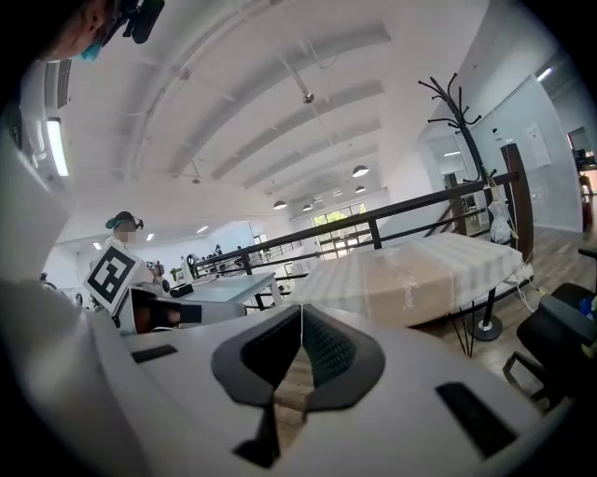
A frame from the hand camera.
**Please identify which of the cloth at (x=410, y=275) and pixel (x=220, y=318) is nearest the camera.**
pixel (x=220, y=318)

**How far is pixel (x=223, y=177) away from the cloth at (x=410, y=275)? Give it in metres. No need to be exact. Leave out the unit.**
5.4

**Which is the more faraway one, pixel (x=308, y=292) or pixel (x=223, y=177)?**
pixel (x=223, y=177)

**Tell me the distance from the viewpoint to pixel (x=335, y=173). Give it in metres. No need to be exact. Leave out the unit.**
5.4

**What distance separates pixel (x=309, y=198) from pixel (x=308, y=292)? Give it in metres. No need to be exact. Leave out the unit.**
6.4

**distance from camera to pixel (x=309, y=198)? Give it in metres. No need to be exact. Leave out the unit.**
6.6

